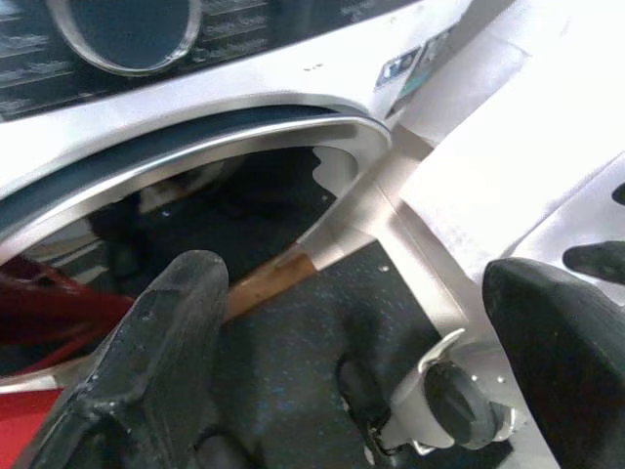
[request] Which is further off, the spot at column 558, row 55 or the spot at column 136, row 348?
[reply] The spot at column 558, row 55
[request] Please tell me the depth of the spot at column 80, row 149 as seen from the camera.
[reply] About 194 mm
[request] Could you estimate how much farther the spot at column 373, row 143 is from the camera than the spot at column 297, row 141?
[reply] About 128 mm
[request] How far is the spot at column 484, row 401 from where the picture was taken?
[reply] About 338 mm
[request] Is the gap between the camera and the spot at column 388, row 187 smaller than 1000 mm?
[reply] Yep
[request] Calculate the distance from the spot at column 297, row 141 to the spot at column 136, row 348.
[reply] About 238 mm
